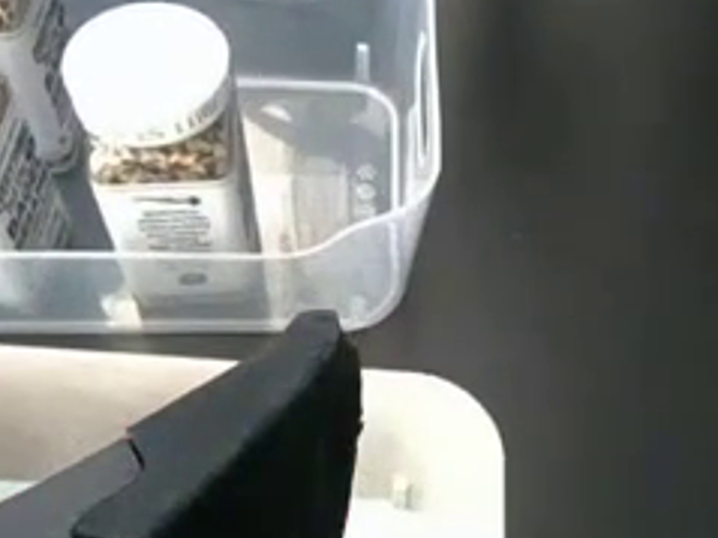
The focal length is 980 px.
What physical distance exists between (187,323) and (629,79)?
227 millimetres

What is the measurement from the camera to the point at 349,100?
42.5 centimetres

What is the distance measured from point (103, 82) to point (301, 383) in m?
0.214

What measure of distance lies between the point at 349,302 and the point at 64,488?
27.6cm

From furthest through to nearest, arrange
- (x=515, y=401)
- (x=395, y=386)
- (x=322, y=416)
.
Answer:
(x=515, y=401) > (x=395, y=386) > (x=322, y=416)

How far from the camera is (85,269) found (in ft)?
1.062

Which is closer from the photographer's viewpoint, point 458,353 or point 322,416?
point 322,416

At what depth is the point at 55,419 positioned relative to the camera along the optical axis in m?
0.295

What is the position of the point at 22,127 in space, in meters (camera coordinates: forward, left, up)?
(0.331, 0.105, 0.046)

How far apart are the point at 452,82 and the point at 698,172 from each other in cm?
11.7

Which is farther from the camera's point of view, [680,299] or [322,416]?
[680,299]

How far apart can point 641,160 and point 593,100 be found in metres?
0.039

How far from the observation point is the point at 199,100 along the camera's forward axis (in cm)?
28.0

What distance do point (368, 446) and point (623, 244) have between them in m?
0.151

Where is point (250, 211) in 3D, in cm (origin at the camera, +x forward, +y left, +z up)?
(34.2, 3.5, 2.0)

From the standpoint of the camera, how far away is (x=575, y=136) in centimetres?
41.7

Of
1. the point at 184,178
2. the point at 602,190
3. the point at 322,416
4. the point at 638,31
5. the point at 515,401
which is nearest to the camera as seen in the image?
the point at 322,416

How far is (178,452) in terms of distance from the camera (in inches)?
3.00

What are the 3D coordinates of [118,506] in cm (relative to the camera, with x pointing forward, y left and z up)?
(6.9, 1.5, -1.5)

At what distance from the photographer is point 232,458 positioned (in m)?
0.075

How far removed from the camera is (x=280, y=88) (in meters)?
0.429

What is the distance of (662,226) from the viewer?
392mm
